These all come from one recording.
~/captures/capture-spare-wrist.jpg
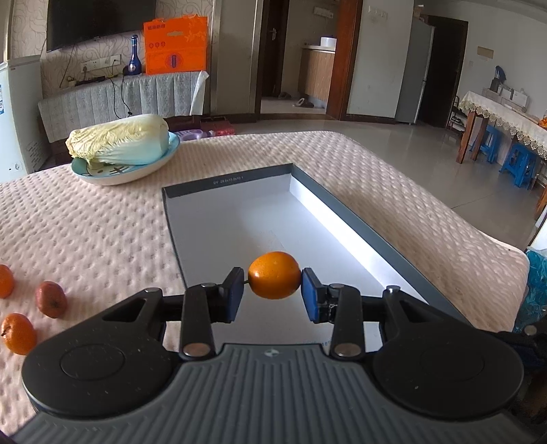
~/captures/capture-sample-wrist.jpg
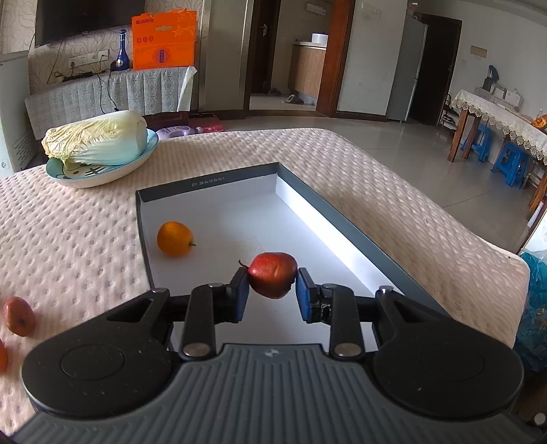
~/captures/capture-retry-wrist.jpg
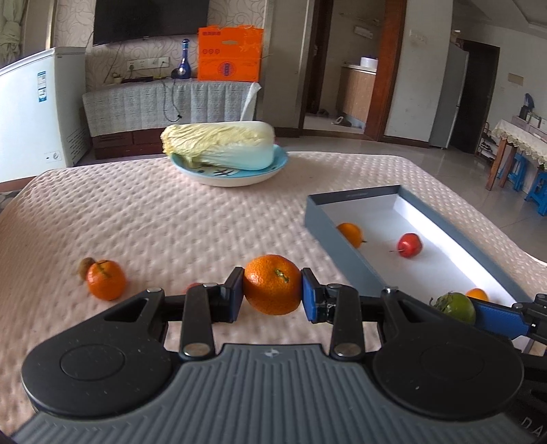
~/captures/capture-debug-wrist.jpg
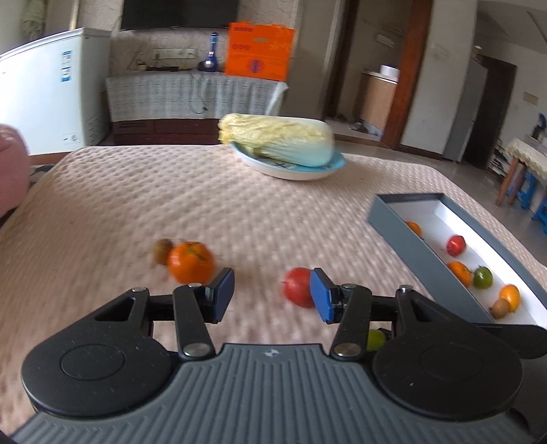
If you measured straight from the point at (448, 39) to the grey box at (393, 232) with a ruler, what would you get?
roughly 306.5 cm

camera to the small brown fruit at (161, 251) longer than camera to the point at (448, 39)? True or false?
false

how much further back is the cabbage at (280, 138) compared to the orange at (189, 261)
roughly 20.8 cm

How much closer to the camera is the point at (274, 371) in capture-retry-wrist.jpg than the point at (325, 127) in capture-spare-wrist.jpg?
231.5 cm

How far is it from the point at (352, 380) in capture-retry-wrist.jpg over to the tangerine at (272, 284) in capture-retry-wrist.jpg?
roughly 8.3 cm

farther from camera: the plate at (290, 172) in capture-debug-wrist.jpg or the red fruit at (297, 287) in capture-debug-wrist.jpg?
the plate

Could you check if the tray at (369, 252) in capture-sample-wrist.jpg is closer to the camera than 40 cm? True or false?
true

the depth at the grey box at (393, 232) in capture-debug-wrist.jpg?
roughly 29.1 cm

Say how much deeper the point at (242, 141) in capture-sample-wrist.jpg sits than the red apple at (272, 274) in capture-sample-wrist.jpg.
roughly 33.8 cm

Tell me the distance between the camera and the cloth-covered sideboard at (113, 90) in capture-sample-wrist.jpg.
roughly 122.4 cm

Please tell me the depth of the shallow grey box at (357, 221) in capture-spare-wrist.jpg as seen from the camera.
roughly 25.1 cm

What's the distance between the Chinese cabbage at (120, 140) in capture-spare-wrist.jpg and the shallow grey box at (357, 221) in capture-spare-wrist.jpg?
roughly 36.1 cm

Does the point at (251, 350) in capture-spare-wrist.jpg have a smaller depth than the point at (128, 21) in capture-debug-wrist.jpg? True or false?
true

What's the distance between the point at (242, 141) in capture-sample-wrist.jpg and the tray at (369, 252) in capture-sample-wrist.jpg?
roughly 34.1 cm

